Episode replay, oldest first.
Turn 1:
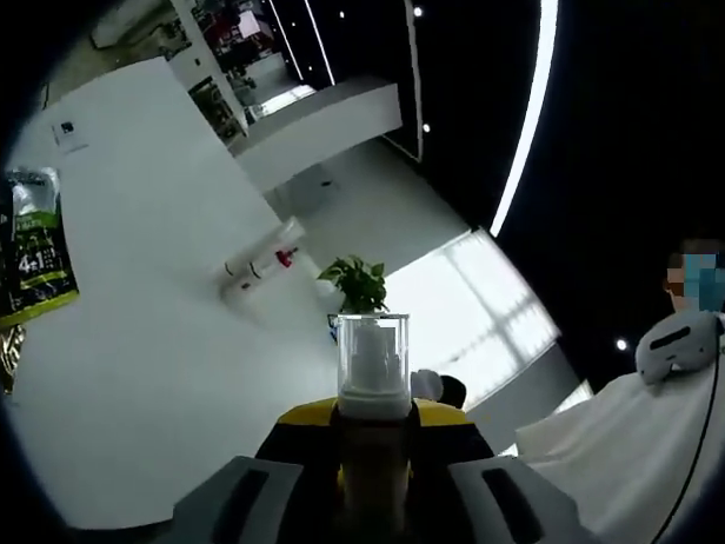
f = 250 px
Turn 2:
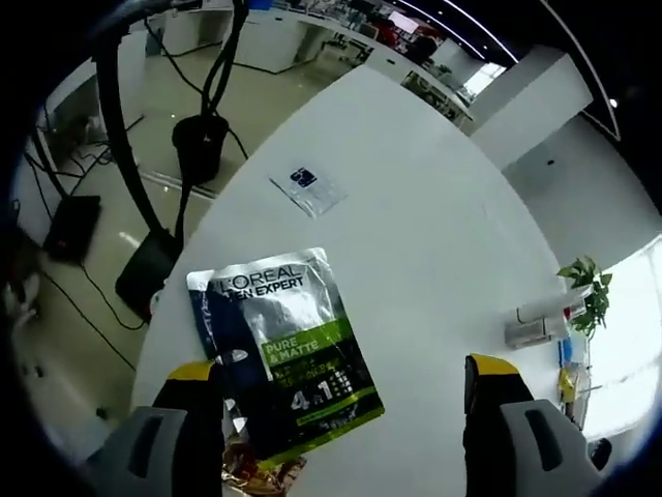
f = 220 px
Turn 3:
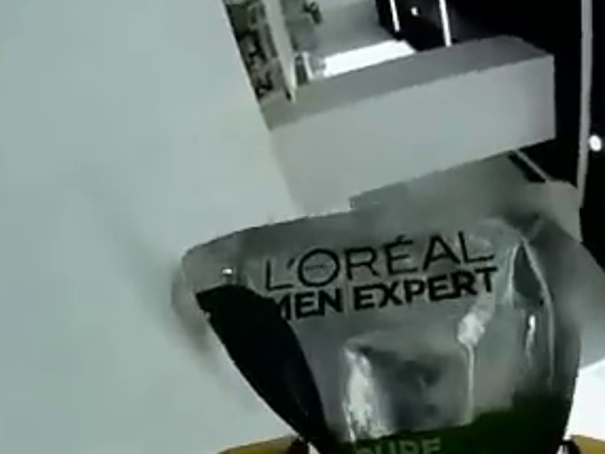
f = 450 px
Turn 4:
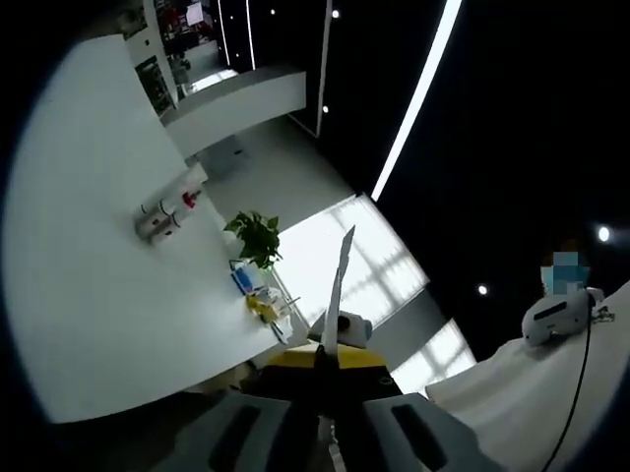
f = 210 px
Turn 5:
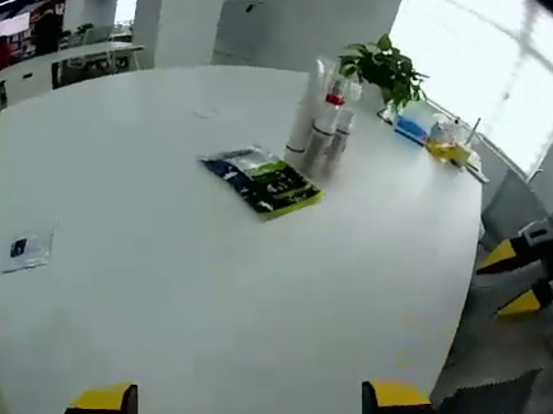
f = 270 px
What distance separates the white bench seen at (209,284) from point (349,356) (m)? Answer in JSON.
{"estimate_m": 0.14}

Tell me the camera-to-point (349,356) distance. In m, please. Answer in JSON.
{"estimate_m": 0.20}

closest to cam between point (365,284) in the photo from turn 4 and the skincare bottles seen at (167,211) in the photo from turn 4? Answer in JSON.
{"estimate": "skincare bottles seen at (167,211) in the photo from turn 4"}

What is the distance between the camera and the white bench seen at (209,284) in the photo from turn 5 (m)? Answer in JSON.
{"estimate_m": 0.22}

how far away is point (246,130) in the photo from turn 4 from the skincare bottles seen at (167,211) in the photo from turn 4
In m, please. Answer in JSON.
{"estimate_m": 3.81}

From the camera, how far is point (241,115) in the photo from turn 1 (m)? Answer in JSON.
{"estimate_m": 2.10}

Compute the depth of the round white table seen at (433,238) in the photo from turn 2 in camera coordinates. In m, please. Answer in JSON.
{"estimate_m": 0.27}

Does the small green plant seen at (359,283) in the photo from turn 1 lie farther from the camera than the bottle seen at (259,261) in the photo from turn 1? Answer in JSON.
{"estimate": true}

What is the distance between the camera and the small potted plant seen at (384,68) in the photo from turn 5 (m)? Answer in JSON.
{"estimate_m": 0.97}

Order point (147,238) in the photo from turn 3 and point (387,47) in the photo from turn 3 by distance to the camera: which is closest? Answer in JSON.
{"estimate": "point (147,238) in the photo from turn 3"}

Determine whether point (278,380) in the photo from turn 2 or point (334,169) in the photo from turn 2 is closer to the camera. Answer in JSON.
{"estimate": "point (278,380) in the photo from turn 2"}

